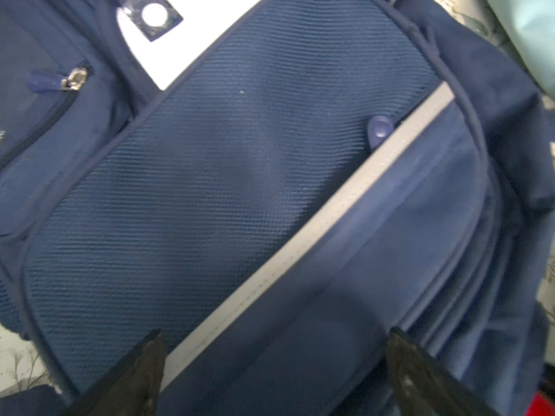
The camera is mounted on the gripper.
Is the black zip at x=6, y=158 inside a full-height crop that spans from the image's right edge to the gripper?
no
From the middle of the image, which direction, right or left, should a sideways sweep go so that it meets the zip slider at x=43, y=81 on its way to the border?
left
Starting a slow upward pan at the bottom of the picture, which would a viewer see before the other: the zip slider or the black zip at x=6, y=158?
the black zip
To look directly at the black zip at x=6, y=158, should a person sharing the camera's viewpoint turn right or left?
left
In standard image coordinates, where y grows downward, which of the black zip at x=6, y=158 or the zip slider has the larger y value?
the black zip
